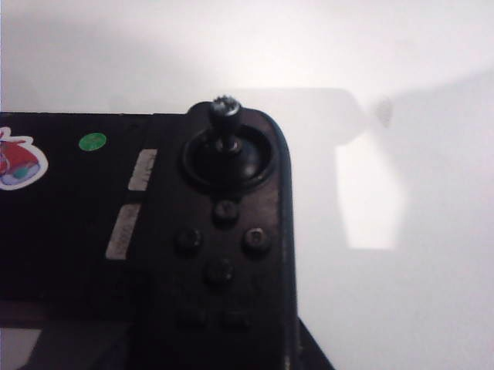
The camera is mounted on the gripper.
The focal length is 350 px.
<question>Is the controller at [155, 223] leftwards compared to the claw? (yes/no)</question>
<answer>Yes.</answer>
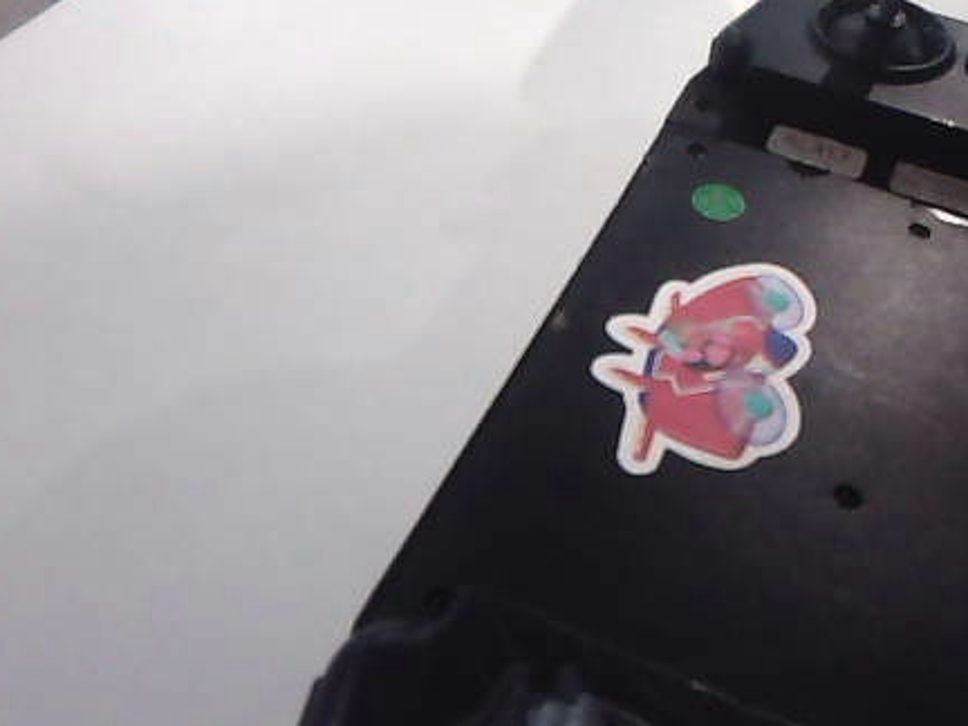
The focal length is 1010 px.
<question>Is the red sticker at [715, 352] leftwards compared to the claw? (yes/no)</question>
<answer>No.</answer>
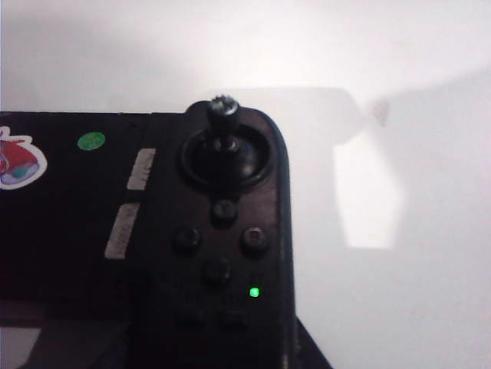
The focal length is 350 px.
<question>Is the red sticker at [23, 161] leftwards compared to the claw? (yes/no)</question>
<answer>Yes.</answer>
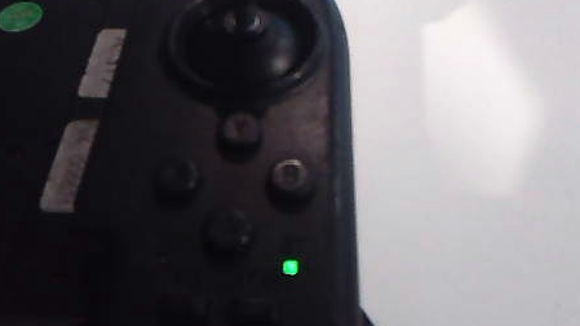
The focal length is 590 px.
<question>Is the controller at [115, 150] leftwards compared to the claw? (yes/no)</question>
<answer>Yes.</answer>
